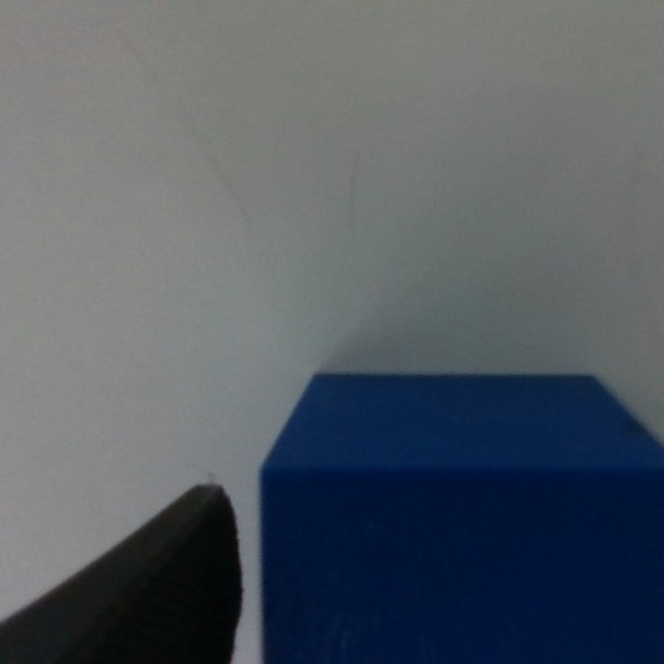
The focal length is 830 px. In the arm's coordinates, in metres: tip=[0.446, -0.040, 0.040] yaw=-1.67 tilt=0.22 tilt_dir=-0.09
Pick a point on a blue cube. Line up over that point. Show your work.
Blue cube: pixel (474, 526)
Spot straight below the gripper: (493, 552)
Offset right in the picture ≈ -0.003 m
Offset up in the picture ≈ 0.012 m
Picture right, in the arm's axes = (cos(yaw), sin(yaw)) = (cos(-1.67), sin(-1.67)) = (-0.099, -0.995)
Picture up, in the arm's axes = (-sin(yaw), cos(yaw)) = (0.995, -0.099)
Move = offset right · picture right + offset up · picture up = -0.003 · (-0.099, -0.995) + 0.012 · (0.995, -0.099) = (0.012, 0.002) m
New position = tip + move = (0.446, -0.040) + (0.012, 0.002) = (0.458, -0.038) m
Distance to move = √(0.012² + 0.002²) = 0.012 m
Already lined up (within 0.02 m)? 0.012 < 0.02, so yes
